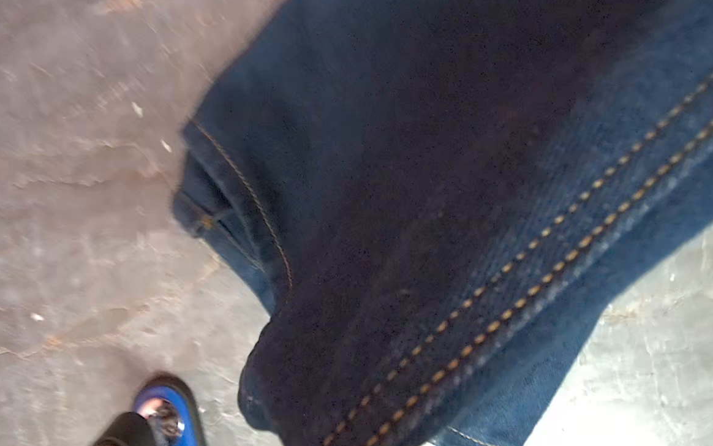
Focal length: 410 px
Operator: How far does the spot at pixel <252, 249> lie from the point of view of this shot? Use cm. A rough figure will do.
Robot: 23cm
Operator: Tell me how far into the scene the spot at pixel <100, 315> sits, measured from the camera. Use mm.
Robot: 251mm
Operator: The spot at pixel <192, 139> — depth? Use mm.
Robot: 240mm
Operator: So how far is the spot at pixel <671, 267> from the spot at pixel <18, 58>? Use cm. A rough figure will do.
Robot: 41cm
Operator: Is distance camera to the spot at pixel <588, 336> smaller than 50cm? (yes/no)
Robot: Yes
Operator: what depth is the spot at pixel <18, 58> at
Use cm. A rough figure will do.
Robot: 26cm
